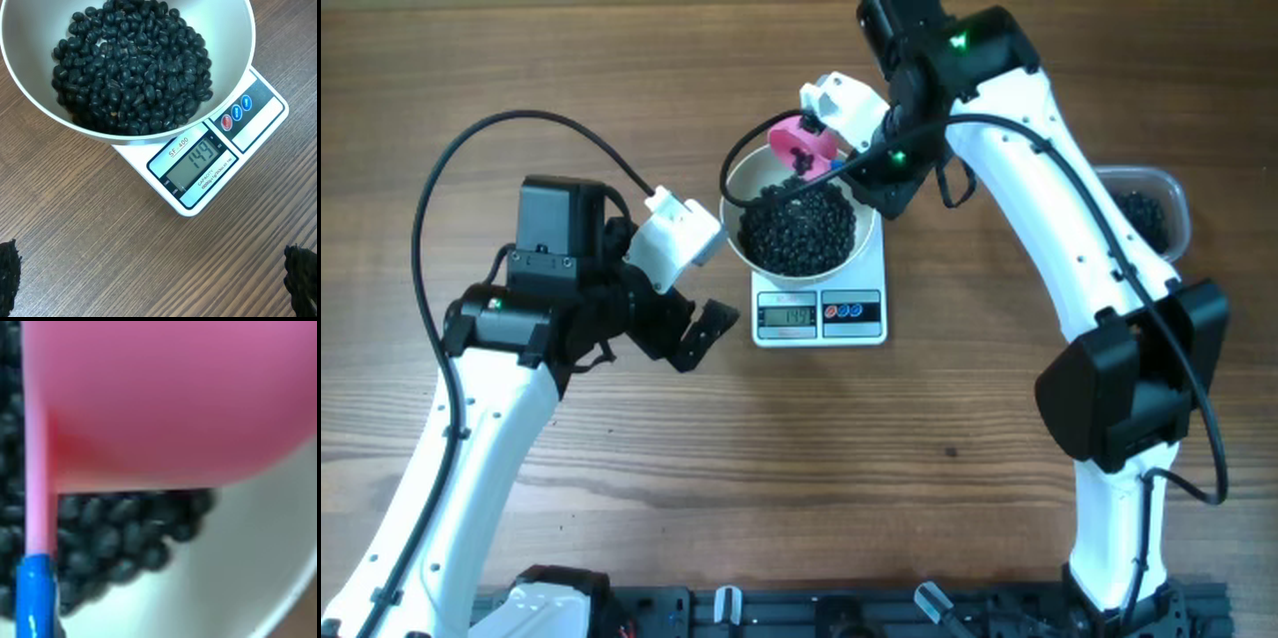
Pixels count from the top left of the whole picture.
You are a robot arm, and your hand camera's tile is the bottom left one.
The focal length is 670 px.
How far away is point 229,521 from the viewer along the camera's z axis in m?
0.187

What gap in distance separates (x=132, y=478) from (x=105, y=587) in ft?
0.345

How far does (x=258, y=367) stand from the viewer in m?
0.086

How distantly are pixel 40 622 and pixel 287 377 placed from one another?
0.142ft

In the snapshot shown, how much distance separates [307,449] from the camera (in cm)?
16.4

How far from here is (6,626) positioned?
0.194m

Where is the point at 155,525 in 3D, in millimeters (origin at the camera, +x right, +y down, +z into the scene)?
(-1, 14, 194)

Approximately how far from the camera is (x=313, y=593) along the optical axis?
0.824ft

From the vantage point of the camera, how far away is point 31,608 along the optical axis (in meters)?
0.071

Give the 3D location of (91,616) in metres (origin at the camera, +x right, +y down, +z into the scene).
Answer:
(-0.020, 0.041, 0.195)

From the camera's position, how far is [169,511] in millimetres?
193

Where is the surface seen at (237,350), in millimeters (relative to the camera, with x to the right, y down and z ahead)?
(9, -15, 84)

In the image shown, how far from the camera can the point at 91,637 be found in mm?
190

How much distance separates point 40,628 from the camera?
0.069 m
